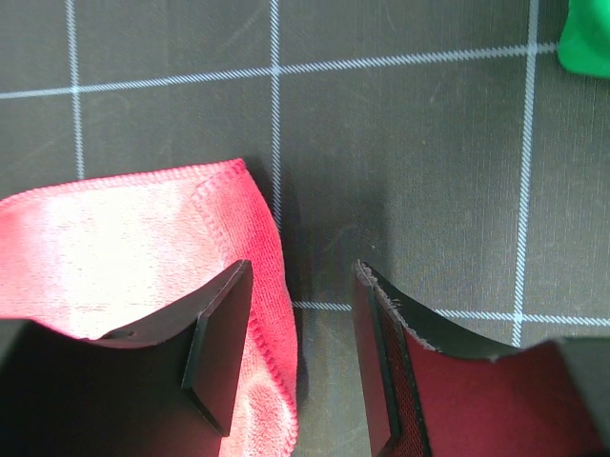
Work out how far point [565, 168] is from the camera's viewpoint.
Roughly 15 cm.
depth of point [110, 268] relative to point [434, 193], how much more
Roughly 4 cm.
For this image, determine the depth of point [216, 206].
Roughly 15 cm.
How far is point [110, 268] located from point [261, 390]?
Roughly 10 cm.
